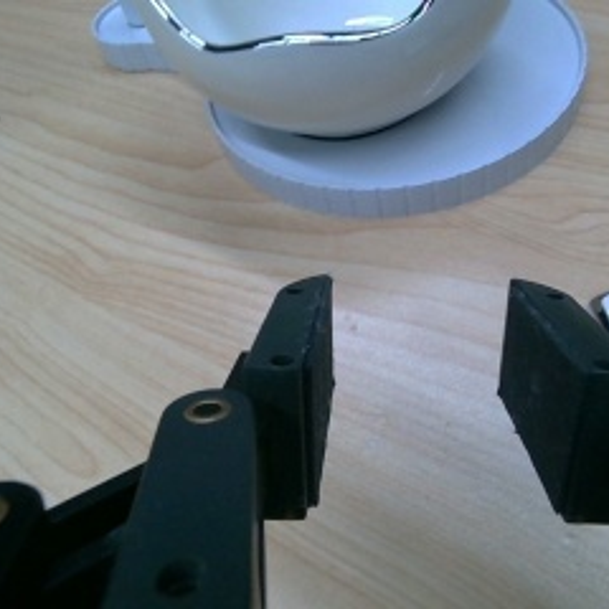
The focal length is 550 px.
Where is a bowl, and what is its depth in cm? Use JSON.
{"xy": [326, 69], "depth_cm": 16.3}
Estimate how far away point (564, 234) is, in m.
0.20
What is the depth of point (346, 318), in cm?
18.9
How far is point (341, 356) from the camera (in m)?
0.18
